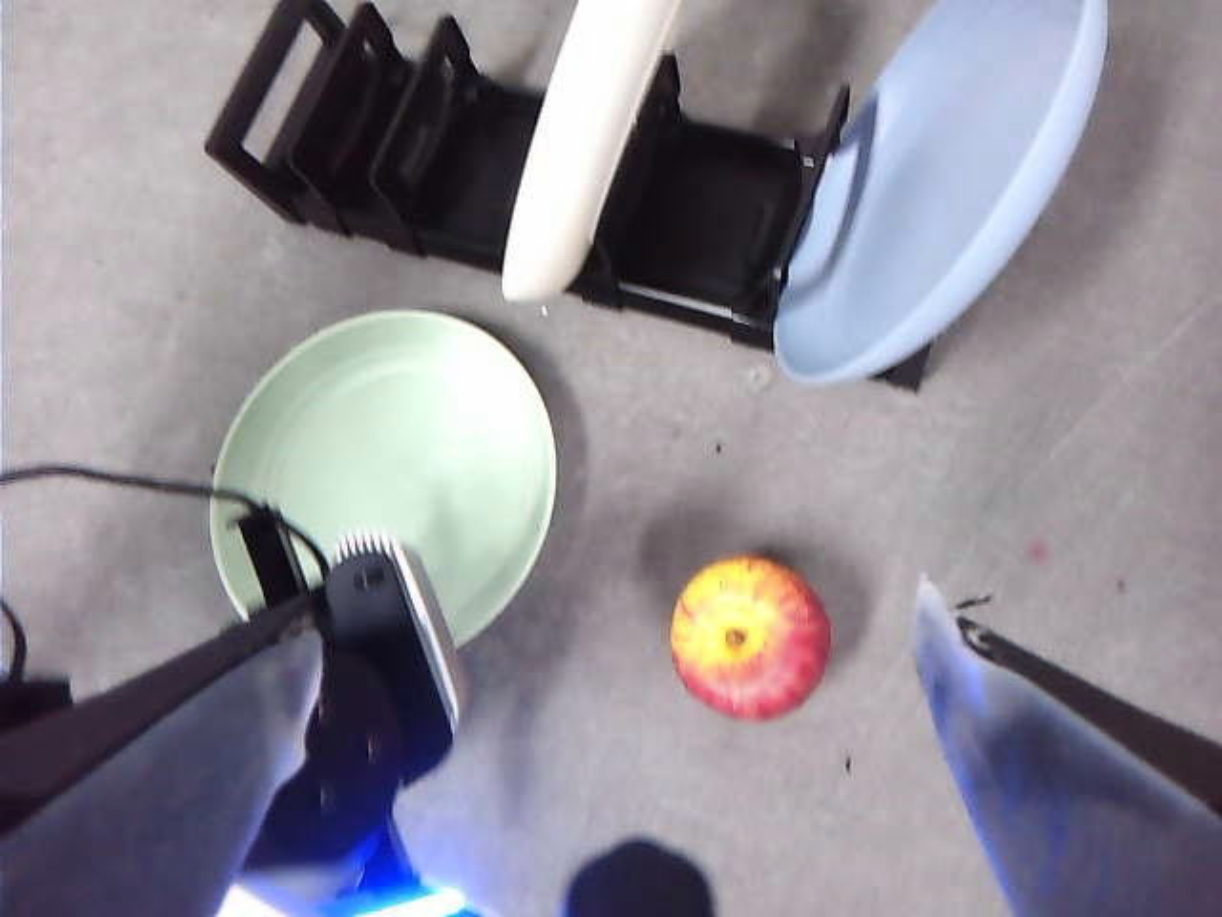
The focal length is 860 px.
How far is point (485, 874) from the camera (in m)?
0.066
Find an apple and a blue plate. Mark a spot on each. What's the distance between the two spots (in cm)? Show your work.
Apple: at (753, 637), depth ≈ 36.3 cm
Blue plate: at (957, 182), depth ≈ 34.8 cm
Gap in the image plane ≈ 20.3 cm
Depth gap = 36.3 - 34.8 = 1.5 cm
Distance = √(gap in the image plane² + depth gap²) = √(20.3² + 1.5²) = 20.4 cm
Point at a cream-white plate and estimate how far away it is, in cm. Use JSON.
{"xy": [583, 132], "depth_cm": 31.6}
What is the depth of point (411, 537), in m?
0.475
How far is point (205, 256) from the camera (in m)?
0.555
